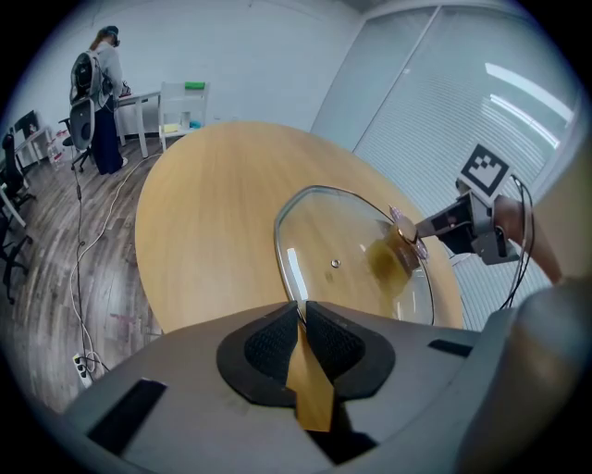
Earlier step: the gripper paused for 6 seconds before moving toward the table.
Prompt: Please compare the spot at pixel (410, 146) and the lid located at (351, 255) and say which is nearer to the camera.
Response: the lid located at (351, 255)

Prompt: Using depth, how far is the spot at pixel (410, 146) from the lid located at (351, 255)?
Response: Close to 92.8cm.

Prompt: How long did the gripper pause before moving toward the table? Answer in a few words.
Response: 6 seconds

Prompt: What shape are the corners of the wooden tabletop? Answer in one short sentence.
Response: The tabletop's corners are rounded.

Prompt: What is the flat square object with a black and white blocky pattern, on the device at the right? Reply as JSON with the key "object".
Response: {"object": "fiducial marker"}

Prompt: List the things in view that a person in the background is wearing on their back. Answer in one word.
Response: Backpack

